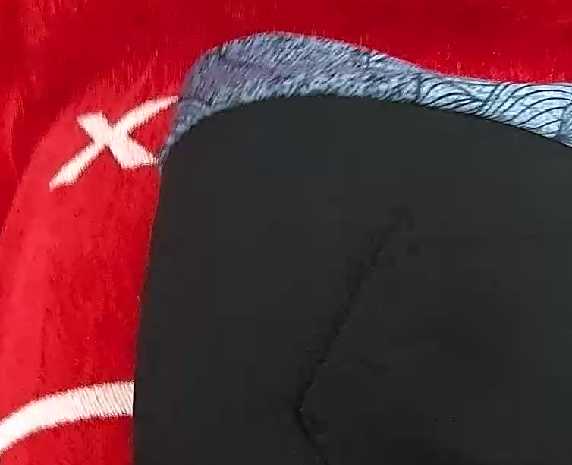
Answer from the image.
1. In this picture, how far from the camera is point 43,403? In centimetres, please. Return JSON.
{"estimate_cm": 17.3}
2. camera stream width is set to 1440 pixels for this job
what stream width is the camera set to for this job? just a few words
1440 pixels
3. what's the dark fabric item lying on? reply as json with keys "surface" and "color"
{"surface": "fuzzy blanket", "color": "red with white markings"}
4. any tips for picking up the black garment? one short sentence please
pinch it firmly by an edge and lift slowly so it doesn't bunch up or slip.
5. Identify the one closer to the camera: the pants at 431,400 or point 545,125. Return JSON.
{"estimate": "pants at 431,400"}
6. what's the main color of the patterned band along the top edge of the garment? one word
blue
